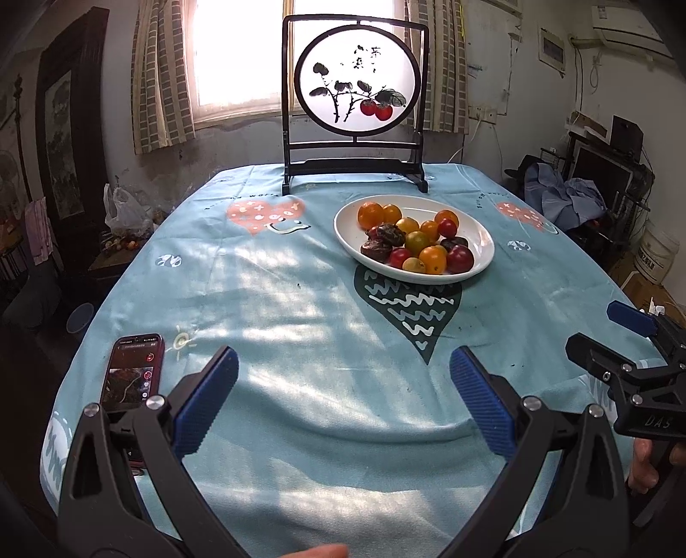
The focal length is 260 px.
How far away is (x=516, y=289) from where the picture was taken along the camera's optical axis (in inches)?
12.85

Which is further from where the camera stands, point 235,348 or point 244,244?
point 244,244

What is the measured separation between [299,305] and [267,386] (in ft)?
0.377

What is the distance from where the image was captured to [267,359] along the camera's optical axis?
243 millimetres

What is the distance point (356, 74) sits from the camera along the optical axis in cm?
49.9

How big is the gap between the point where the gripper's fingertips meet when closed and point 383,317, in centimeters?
17.1

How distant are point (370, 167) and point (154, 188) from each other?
123.5cm

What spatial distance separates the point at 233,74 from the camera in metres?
0.915

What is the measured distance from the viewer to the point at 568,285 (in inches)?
12.56

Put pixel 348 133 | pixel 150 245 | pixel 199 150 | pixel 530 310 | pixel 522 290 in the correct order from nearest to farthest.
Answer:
pixel 530 310
pixel 522 290
pixel 150 245
pixel 348 133
pixel 199 150

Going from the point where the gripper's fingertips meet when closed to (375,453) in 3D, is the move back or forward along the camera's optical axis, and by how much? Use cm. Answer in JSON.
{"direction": "forward", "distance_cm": 4.0}

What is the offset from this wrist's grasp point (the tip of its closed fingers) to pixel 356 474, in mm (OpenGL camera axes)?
(11, -119, -26)

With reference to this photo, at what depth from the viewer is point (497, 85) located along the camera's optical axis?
0.988 metres

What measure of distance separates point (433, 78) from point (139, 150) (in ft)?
4.457

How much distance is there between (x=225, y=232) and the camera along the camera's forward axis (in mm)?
428

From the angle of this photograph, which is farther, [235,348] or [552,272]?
[552,272]

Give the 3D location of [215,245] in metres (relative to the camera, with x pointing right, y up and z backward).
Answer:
(-0.210, 0.044, -0.398)

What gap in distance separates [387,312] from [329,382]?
0.363ft

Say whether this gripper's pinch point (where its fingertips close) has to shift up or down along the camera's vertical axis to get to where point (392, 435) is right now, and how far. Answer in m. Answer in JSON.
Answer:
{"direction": "down", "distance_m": 0.095}

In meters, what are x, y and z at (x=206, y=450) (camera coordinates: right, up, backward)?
(-0.115, -0.149, -0.161)

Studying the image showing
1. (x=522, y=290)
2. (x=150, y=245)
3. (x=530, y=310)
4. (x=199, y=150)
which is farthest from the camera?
(x=199, y=150)

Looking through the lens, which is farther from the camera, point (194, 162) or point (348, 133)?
point (194, 162)

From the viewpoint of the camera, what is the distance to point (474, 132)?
45.26 inches

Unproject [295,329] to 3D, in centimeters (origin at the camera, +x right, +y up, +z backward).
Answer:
(-5.2, -6.2, -27.6)

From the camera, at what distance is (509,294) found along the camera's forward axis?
0.316 m

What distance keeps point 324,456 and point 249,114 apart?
1315 millimetres

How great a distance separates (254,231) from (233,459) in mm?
360
